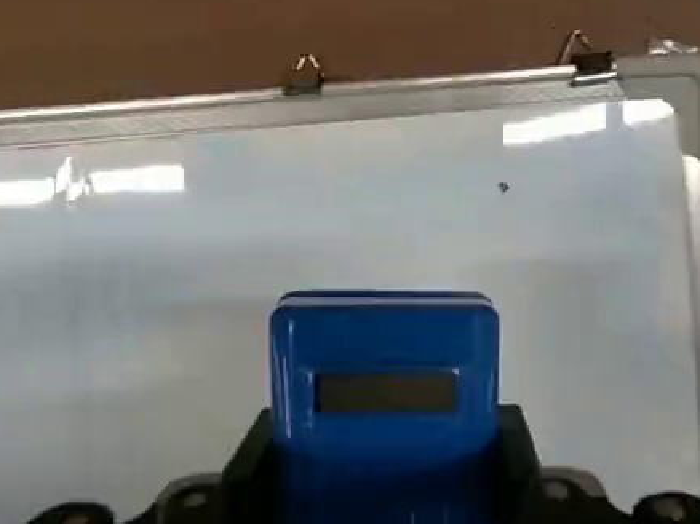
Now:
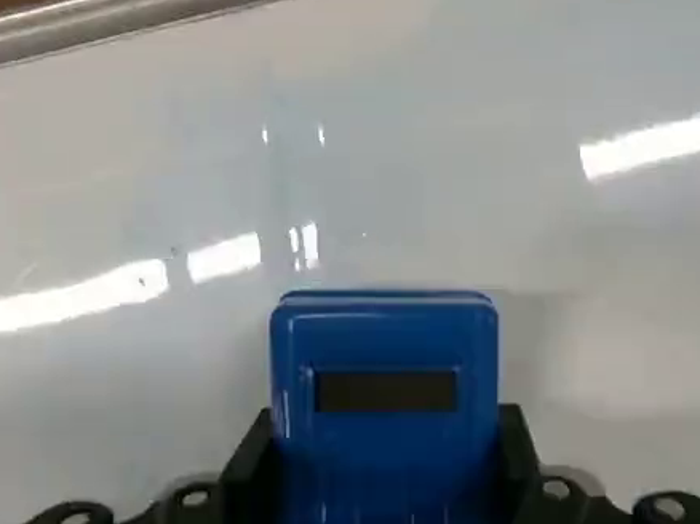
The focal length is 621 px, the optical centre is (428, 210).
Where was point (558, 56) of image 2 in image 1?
[262, 213]
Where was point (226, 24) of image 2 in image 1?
[31, 152]
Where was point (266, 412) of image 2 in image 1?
on the gripper
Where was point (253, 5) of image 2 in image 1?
[52, 141]
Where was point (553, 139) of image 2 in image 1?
[252, 269]
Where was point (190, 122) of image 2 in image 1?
[0, 220]
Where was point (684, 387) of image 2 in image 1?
hidden
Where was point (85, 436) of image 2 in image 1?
out of view
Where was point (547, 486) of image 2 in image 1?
on the gripper
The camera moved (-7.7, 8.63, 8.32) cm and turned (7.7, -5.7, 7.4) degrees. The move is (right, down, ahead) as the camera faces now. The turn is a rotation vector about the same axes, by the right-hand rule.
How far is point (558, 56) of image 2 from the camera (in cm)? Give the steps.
Match in image 1: (262, 213)
Lens distortion: small
With the camera's turn undone = (262, 213) rotated by (-7.7, 5.7, -7.4) degrees = (332, 313)
Disparity in y = 313 − 56 = 257 px
Pixels from centre = 313 − 210 = 103 px
Depth = (focal length × move down − pixels from centre × move ahead) / disparity = (621 × 8.63 − 103 × 8.32) / 257 = (5359.23 − 856.96) / 257 = 4502.27 / 257 = 17.5 cm
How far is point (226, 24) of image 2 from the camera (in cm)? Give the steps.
Match in image 1: (31, 152)
Lens distortion: small
With the camera's turn undone = (31, 152) rotated by (-7.7, 5.7, -7.4) degrees = (114, 281)
Disparity in y = 281 − 24 = 257 px
Pixels from centre = 281 − 210 = 71 px
Depth = (focal length × move down − pixels from centre × move ahead) / disparity = (621 × 8.63 − 71 × 8.32) / 257 = (5359.23 − 590.72) / 257 = 4768.51 / 257 = 18.6 cm
